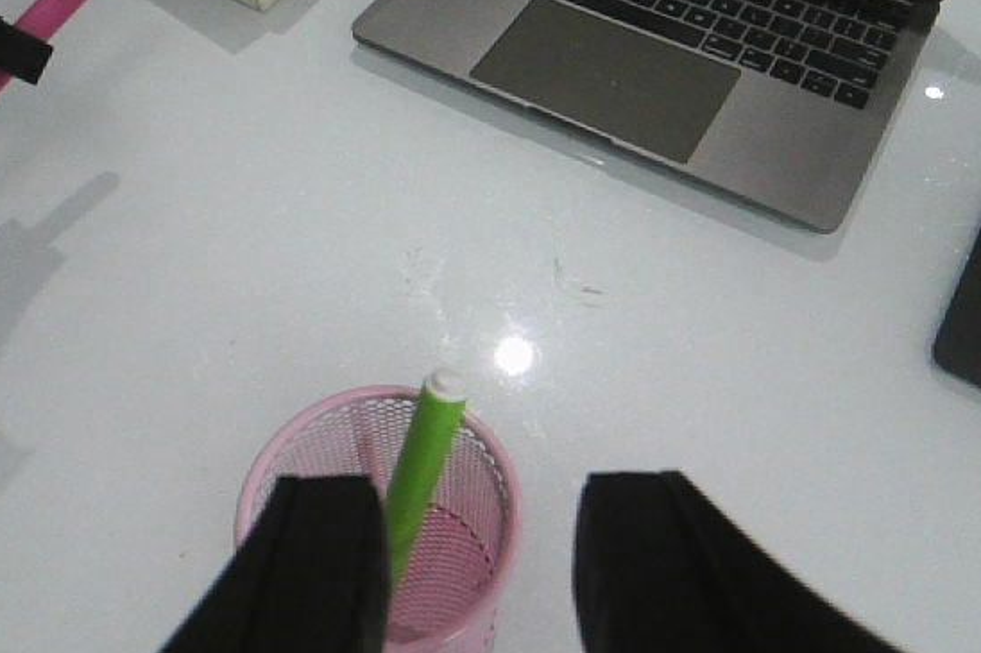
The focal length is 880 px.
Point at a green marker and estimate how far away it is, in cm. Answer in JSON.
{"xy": [439, 412], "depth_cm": 27.9}
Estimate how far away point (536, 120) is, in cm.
50.7
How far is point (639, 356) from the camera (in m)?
0.422
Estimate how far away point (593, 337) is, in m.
0.428
